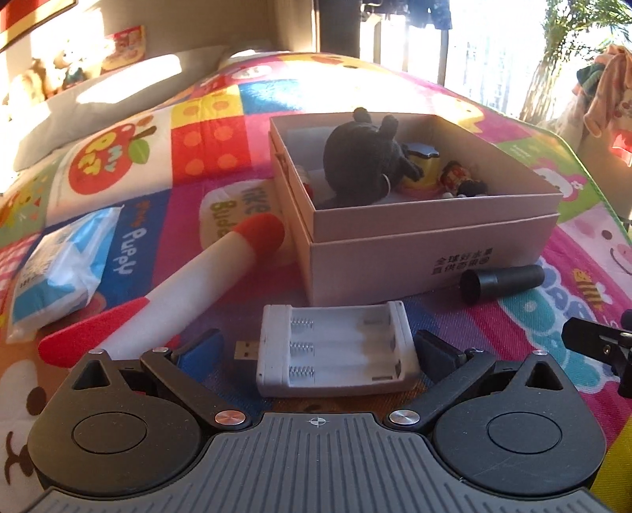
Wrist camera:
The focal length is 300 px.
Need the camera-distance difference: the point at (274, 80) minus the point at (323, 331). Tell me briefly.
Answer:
By about 25 centimeters.
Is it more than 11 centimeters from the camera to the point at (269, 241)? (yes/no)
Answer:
Yes.
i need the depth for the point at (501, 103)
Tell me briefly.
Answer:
Depth: 200 centimeters.
